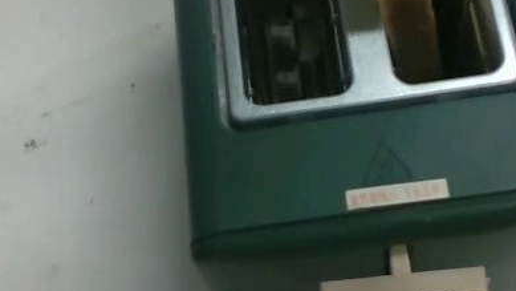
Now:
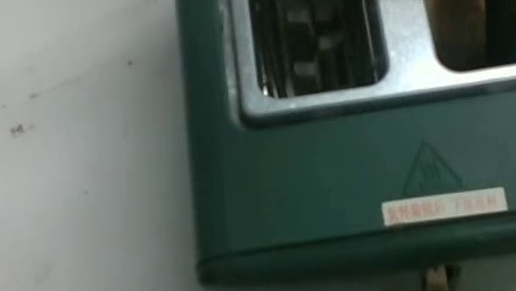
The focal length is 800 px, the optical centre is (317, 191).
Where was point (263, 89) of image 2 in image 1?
[249, 98]
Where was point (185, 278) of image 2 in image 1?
[180, 277]
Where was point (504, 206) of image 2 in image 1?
[446, 194]
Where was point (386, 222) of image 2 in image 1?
[349, 207]
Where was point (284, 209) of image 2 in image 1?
[265, 196]
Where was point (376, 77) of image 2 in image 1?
[344, 88]
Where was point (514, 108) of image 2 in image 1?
[456, 114]
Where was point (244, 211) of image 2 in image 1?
[231, 198]
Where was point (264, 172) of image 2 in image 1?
[248, 165]
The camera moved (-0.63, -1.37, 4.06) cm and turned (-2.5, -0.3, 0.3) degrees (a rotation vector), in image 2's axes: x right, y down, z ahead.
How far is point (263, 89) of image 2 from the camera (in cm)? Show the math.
Same point in image 1: (249, 98)
Lens distortion: small
Corrected for the turn = (249, 98) rotated by (2.5, 0.3, -0.3) degrees = (252, 63)
Disparity in y = 63 − 89 = -26 px
Pixels from centre = 63 − 191 = -128 px
Depth = (focal length × move down − pixels from centre × move ahead) ÷ disparity = (800 × (-1.37) − (-128) × 4.06) ÷ (-26) = (-1096 − (-519.68)) ÷ (-26) = -576.32 ÷ (-26) = 22.2 cm
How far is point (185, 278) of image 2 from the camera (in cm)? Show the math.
Same point in image 1: (180, 277)
Lens distortion: small
Corrected for the turn = (180, 277) rotated by (2.5, 0.3, -0.3) degrees = (185, 242)
Disparity in y = 242 − 278 = -36 px
Pixels from centre = 242 − 191 = 51 px
Depth = (focal length × move down − pixels from centre × move ahead) ÷ disparity = (800 × (-1.37) − 51 × 4.06) ÷ (-36) = (-1096 − 207.06) ÷ (-36) = -1303.06 ÷ (-36) = 36.2 cm
